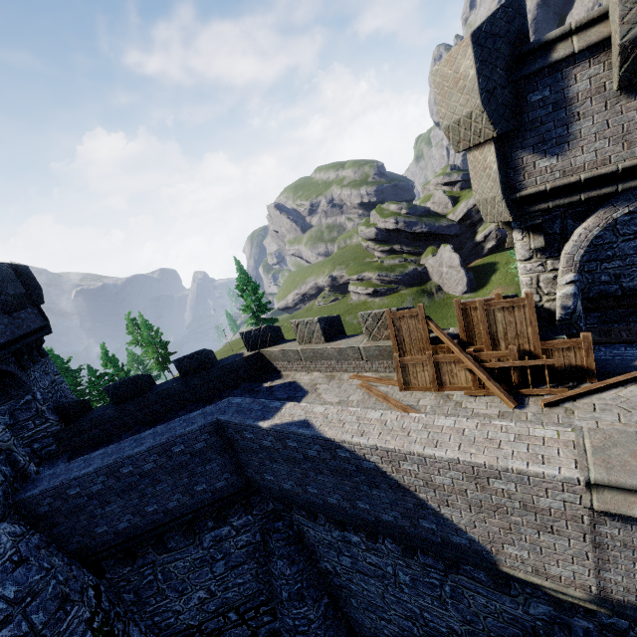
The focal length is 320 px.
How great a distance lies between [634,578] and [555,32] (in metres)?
8.78

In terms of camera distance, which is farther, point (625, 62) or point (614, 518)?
point (625, 62)

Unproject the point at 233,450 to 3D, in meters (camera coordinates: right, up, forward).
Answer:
(-2.56, -3.97, 9.58)

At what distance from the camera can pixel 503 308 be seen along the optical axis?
303 inches

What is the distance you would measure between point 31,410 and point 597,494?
54.4ft

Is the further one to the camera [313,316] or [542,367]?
[313,316]

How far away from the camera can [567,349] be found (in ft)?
23.8

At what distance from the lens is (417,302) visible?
180 ft

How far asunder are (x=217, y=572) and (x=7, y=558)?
20.2 ft

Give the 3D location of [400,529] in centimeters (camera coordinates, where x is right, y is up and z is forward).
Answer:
(178, -456, 690)

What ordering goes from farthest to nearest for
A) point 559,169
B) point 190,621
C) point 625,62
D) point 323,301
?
1. point 323,301
2. point 190,621
3. point 559,169
4. point 625,62

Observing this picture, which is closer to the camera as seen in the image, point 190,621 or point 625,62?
point 625,62

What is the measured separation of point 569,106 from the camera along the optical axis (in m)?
5.82

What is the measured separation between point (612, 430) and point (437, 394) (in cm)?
402

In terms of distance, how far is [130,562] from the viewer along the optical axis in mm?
10164

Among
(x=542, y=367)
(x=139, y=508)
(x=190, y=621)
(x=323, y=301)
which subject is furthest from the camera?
(x=323, y=301)

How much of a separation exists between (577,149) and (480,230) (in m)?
59.8

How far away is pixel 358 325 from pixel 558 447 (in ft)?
160

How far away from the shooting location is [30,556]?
7.79m

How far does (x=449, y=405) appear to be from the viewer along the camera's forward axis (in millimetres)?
8016

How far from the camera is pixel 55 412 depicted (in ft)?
41.0

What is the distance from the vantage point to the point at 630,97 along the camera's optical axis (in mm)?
5402

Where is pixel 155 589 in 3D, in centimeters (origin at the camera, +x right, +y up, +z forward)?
(-553, -921, 1082)
